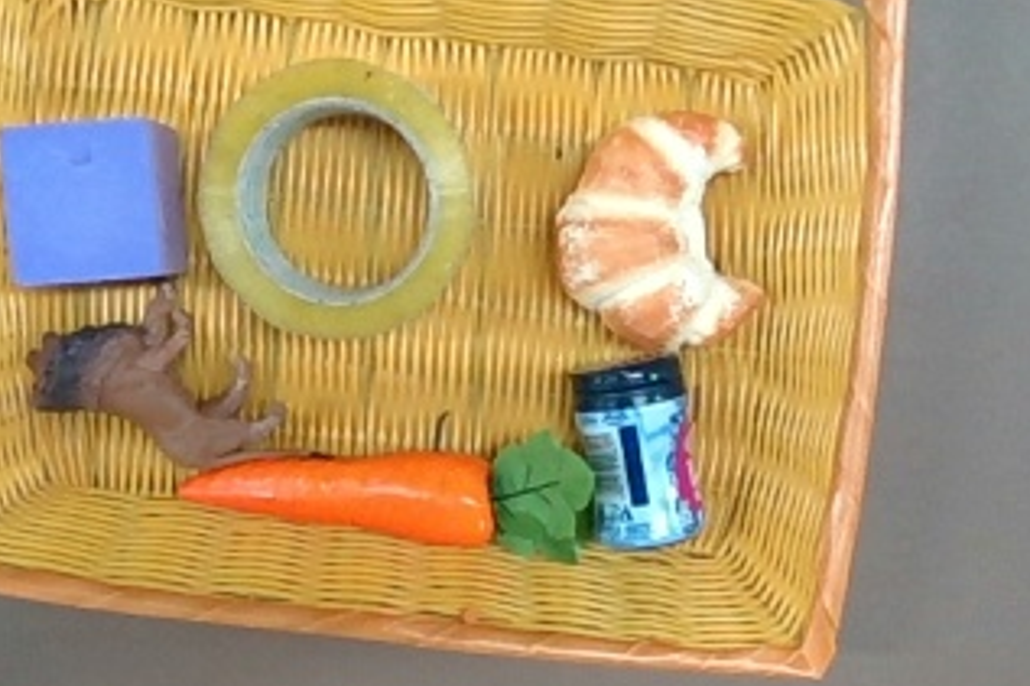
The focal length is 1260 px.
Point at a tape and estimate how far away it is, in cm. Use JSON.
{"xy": [336, 86], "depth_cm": 50.3}
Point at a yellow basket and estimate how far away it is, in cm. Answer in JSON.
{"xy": [47, 1], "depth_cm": 53.0}
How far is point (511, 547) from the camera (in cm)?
55.6
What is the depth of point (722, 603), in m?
0.543
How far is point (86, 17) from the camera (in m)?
0.536
